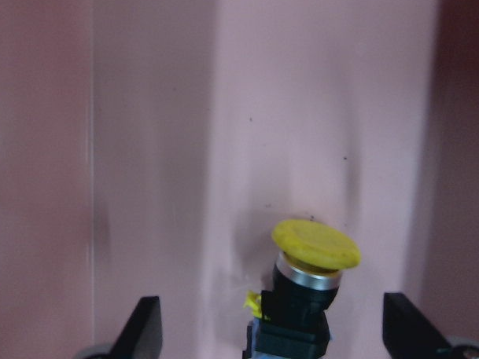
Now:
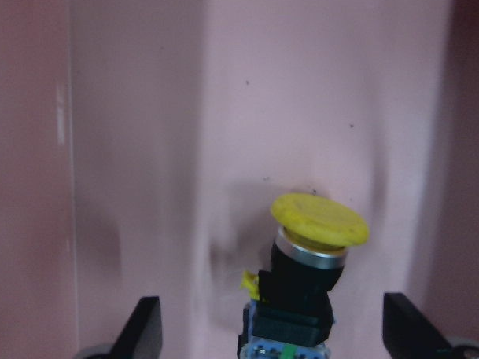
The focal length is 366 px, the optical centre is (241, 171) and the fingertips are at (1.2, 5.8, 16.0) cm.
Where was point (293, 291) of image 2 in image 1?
[293, 310]
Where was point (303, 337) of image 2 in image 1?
[302, 352]
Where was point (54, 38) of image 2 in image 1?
[78, 80]
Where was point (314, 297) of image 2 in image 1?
[311, 315]
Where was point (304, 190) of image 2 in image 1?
[303, 216]
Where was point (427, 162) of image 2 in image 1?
[415, 191]
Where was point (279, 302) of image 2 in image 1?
[280, 320]
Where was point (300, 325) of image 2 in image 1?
[299, 342]
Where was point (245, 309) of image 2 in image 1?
[249, 326]
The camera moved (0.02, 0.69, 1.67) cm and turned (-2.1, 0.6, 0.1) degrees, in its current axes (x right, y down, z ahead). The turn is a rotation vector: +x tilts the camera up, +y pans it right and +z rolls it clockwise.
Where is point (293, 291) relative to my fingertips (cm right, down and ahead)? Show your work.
Same point in image 1: (293, 310)
Lens distortion: small
With the camera's turn undone = (293, 310) rotated by (2.1, -0.6, -0.1) degrees = (289, 295)
Shift in x = 289 - 293 = -4 px, too small to triangulate
Depth by eye ≈ 14.3 cm
Right of the camera = (x - centre x) × depth / focal length = (293 - 241) × 14.3 / 366 = 2.0 cm
Down from the camera = (y - centre y) × depth / focal length = (291 - 171) × 14.3 / 366 = 4.7 cm
Offset = (right, down, depth) - fingertips = (2.0, 4.7, 14.3) - (1.2, 5.8, 16.0) = (0.8, -1.1, -1.7) cm
If I closed now, would that point be between the fingertips? maybe
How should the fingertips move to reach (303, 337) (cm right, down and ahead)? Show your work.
Same point in image 1: (302, 352)
Lens distortion: small
With the camera's turn undone = (302, 352) rotated by (2.1, -0.6, -0.1) degrees = (297, 335)
Shift in x = 297 - 303 = -6 px, too small to triangulate
Depth by eye ≈ 14.2 cm
Right of the camera = (x - centre x) × depth / focal length = (303 - 241) × 14.2 / 366 = 2.4 cm
Down from the camera = (y - centre y) × depth / focal length = (337 - 171) × 14.2 / 366 = 6.4 cm
Offset = (right, down, depth) - fingertips = (2.4, 6.4, 14.2) - (1.2, 5.8, 16.0) = (1.2, 0.6, -1.8) cm
If I closed now, would that point be between the fingertips? yes
